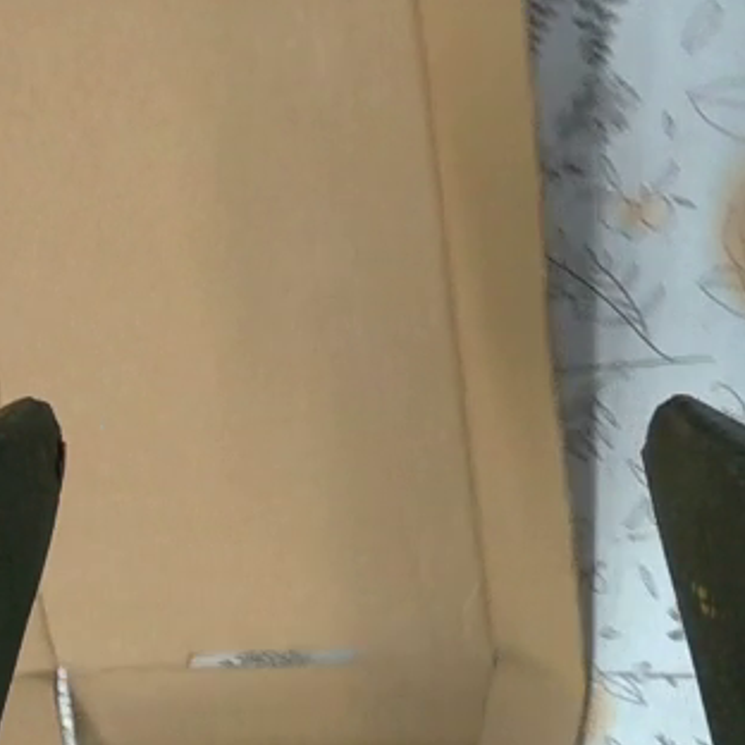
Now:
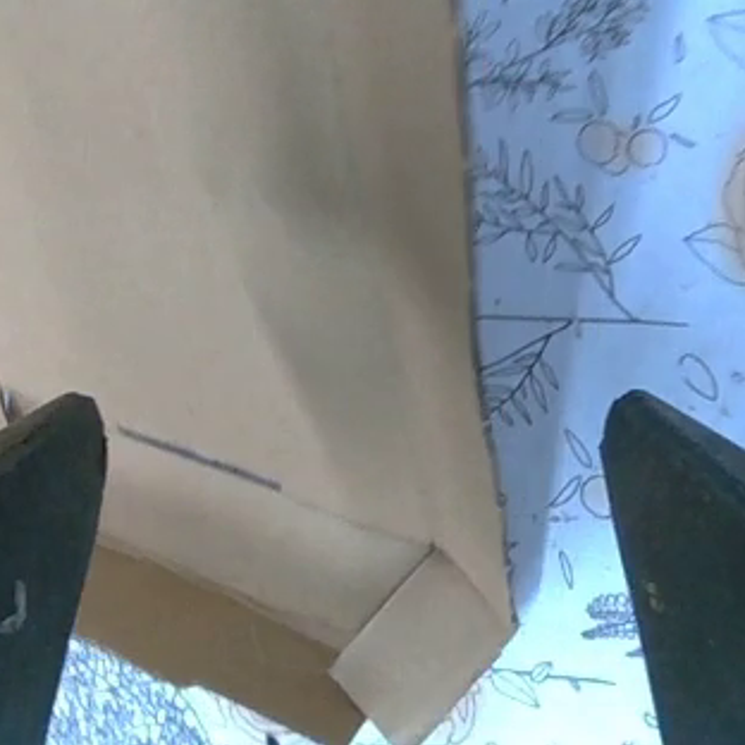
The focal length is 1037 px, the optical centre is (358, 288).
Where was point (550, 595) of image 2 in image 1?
[637, 606]
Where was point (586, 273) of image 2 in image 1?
[623, 324]
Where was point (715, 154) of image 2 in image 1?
[711, 208]
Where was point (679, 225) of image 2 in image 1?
[692, 274]
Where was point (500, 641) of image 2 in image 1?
[602, 648]
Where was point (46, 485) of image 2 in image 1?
on the gripper
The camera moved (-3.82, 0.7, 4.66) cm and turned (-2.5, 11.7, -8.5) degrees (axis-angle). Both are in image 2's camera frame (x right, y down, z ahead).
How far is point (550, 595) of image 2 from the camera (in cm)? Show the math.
In image 1: (637, 606)
Lens distortion: small
Without the rotation = (637, 606) rotated by (2.5, -11.7, 8.5) degrees = (373, 570)
Shift in x = 373 - 550 = -177 px
Pixels from centre = 373 - 358 = 15 px
Depth = (focal length · move right - pixels from centre · move ahead) / shift = (1037 · (-3.82) - 15 · 4.66) / (-177) = (-3961.34 - 69.9) / (-177) = -4031.24 / (-177) = 22.8 cm
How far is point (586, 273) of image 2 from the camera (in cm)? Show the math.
In image 1: (623, 324)
Lens distortion: small
Without the rotation = (623, 324) rotated by (2.5, -11.7, 8.5) degrees = (402, 301)
Shift in x = 402 - 586 = -184 px
Pixels from centre = 402 - 358 = 44 px
Depth = (focal length · move right - pixels from centre · move ahead) / shift = (1037 · (-3.82) - 44 · 4.66) / (-184) = (-3961.34 - 205.04) / (-184) = -4166.38 / (-184) = 22.6 cm
